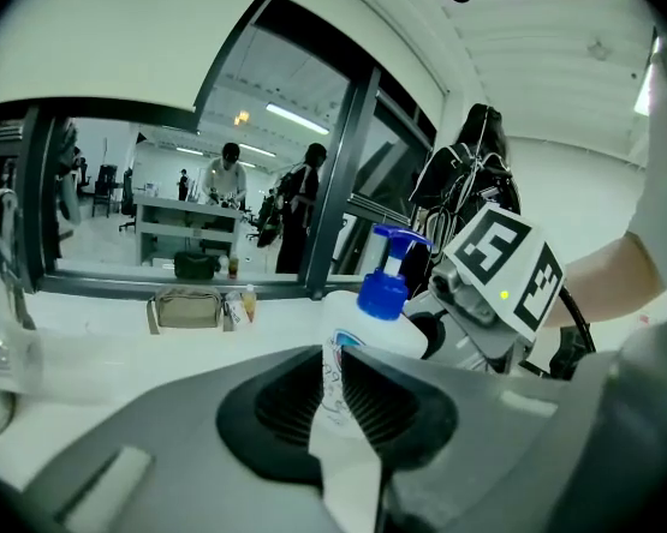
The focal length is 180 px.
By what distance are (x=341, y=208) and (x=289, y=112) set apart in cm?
258.2

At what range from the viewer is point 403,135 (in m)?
1.214

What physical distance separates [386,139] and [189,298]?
1.560 metres

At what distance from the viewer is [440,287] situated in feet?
0.521

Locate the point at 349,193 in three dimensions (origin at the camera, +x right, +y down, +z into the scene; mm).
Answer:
(100, -459, 1082)

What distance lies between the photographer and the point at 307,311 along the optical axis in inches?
41.27

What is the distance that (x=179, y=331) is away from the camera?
0.563 metres

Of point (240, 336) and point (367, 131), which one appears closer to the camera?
point (240, 336)

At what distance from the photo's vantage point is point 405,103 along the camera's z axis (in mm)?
1055

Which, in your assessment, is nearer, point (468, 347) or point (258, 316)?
point (468, 347)

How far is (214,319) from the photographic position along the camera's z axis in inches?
25.91

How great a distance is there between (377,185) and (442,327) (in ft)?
4.383

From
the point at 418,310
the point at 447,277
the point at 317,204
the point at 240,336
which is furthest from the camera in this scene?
the point at 317,204

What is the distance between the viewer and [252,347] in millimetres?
638

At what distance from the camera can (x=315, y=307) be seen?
3.670ft

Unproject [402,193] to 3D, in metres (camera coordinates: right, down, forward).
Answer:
(0.608, -0.638, 1.464)

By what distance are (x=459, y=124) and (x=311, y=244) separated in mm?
1767

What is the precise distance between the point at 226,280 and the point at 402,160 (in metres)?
1.634

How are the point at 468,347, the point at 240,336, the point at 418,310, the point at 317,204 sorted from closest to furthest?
the point at 468,347 → the point at 418,310 → the point at 240,336 → the point at 317,204

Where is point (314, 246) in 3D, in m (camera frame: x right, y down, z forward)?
(-0.127, -0.130, 1.175)

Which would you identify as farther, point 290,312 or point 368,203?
point 368,203

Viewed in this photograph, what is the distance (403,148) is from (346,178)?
705mm

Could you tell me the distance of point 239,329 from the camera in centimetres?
69.4
